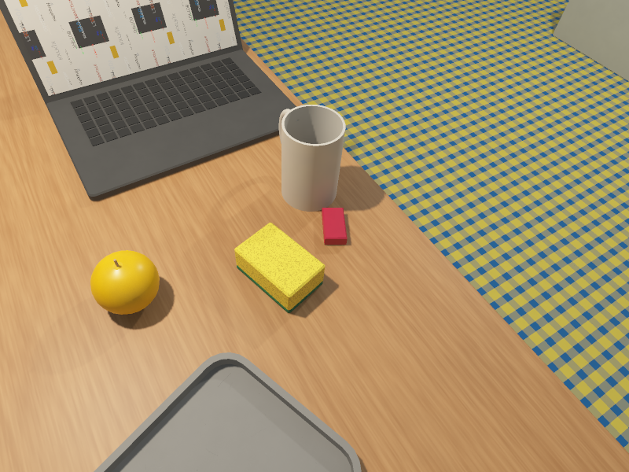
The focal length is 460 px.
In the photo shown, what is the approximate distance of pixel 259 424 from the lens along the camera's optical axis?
1.428 ft

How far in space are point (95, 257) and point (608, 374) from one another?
51.35 inches

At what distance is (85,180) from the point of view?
599 mm

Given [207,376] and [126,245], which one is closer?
[207,376]

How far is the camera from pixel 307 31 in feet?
7.311

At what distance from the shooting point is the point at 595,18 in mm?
2138

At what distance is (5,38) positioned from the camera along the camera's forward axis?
2.645ft

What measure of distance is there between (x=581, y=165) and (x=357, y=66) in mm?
1008

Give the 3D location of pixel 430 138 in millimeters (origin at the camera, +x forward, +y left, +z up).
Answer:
(1795, -450, 377)

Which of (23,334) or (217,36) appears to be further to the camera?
(217,36)

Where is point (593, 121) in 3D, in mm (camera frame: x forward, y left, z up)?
(1924, -1160, 476)

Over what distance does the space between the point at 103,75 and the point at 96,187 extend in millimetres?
224

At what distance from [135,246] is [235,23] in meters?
0.444

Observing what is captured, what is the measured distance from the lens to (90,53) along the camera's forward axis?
68.8cm

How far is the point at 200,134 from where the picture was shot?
665mm

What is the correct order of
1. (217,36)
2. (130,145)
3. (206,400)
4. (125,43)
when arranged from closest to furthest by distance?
(206,400) → (130,145) → (125,43) → (217,36)

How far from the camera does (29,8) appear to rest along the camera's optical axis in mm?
627
